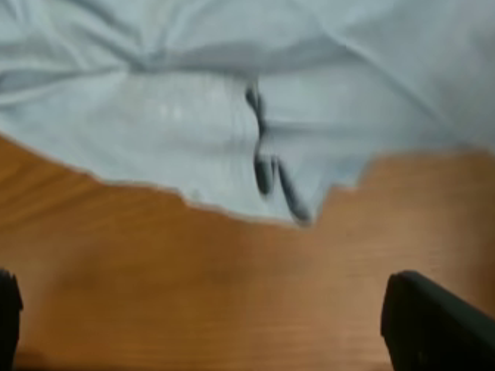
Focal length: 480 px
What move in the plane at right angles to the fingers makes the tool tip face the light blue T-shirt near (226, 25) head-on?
1.5 centimetres to the right, 0.0 centimetres up
